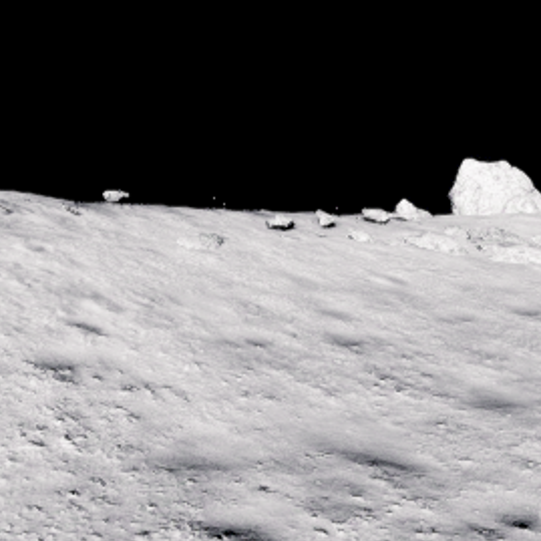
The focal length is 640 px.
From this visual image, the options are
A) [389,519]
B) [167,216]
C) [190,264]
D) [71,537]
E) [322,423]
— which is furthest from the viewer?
[167,216]

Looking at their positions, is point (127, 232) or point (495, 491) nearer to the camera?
point (495, 491)

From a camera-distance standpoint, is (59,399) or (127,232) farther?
(127,232)

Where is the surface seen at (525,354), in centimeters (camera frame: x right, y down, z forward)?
(385, 125, 1001)

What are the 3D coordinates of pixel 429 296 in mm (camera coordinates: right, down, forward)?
(2910, 452, 12064)

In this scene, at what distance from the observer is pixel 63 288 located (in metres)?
9.40

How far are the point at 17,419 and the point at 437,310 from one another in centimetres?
747

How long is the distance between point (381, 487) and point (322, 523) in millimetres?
889

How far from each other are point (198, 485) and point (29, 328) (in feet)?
11.6

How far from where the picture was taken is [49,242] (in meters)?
11.5

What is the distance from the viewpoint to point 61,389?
6.79 m

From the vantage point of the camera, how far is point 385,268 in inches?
528

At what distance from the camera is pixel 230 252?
13.1 meters

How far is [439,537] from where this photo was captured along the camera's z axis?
5137 mm

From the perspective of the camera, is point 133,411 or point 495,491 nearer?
point 495,491

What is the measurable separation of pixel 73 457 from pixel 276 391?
8.60 ft

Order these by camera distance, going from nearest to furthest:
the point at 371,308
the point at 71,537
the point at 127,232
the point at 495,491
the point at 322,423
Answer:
the point at 71,537 < the point at 495,491 < the point at 322,423 < the point at 371,308 < the point at 127,232

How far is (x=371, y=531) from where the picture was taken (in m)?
5.12

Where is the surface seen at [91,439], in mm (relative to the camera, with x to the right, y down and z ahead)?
(-1673, 1550, 6083)

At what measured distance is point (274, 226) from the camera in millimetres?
16049

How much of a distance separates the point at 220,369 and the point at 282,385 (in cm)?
78

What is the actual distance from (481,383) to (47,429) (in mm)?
5612

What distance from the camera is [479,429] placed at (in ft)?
24.2
